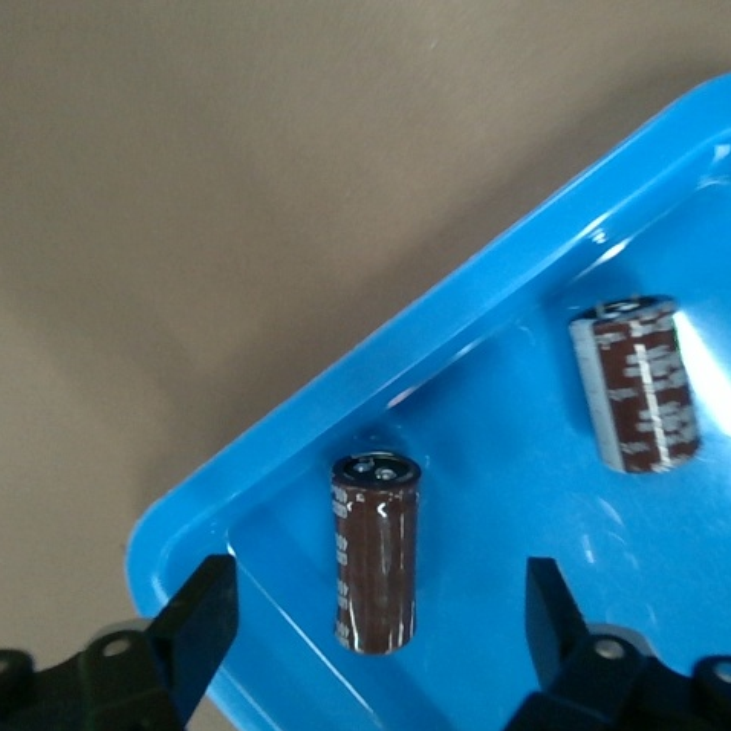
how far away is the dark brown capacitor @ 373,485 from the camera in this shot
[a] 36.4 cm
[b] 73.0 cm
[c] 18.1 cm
[c]
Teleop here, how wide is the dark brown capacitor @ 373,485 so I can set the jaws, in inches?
1.0 in.
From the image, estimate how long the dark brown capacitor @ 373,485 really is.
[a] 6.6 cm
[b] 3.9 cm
[a]
